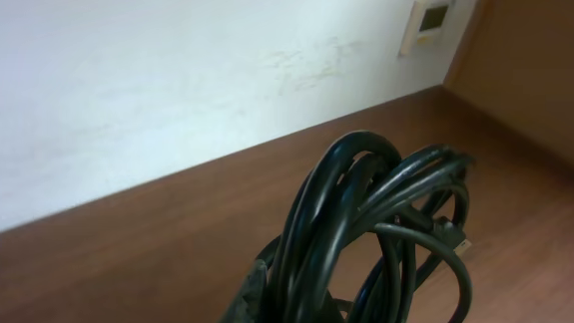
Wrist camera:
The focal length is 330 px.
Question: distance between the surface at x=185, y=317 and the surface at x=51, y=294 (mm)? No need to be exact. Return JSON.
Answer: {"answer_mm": 198}

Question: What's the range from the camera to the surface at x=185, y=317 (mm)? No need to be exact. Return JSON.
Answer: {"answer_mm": 449}

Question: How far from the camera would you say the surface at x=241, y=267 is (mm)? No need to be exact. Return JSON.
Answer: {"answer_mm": 509}

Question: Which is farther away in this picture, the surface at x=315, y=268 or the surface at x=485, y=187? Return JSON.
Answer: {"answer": "surface at x=485, y=187"}

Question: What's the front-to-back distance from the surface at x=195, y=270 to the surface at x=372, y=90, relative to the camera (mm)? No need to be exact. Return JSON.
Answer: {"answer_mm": 312}

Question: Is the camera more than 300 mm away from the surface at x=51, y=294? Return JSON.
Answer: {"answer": true}

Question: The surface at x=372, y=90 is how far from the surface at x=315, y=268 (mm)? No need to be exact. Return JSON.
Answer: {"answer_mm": 792}

